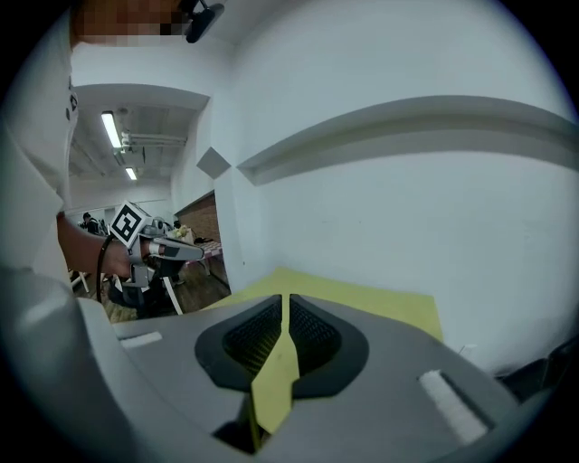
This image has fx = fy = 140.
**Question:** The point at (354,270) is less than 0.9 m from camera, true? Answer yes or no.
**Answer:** yes

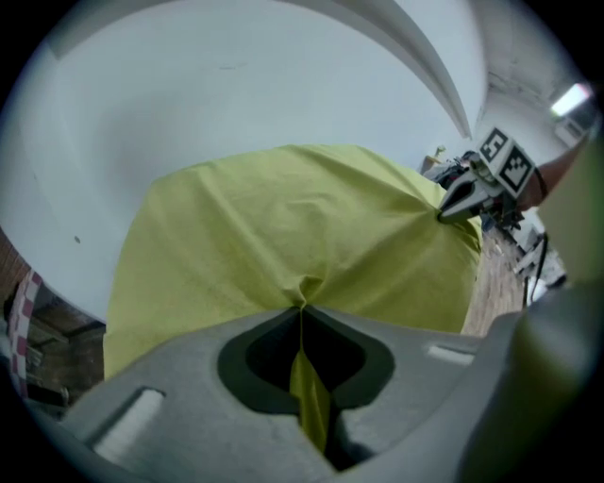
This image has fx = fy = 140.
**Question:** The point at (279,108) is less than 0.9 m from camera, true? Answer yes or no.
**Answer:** yes

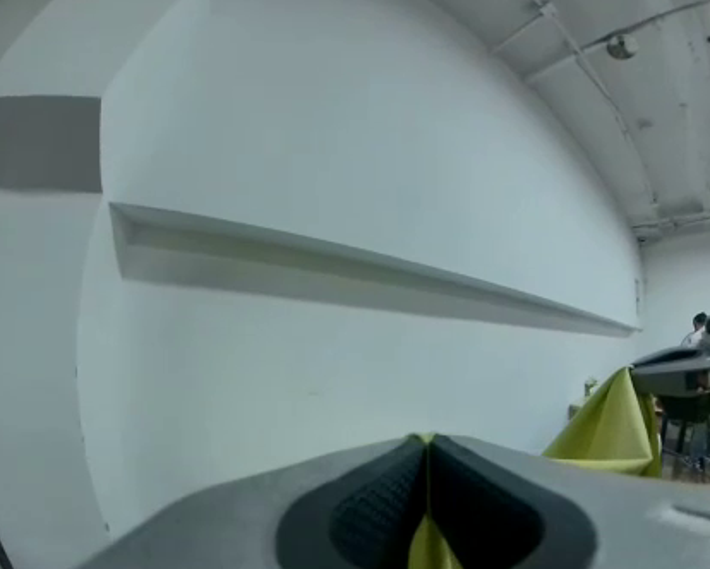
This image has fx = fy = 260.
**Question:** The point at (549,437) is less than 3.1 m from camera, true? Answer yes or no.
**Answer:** yes

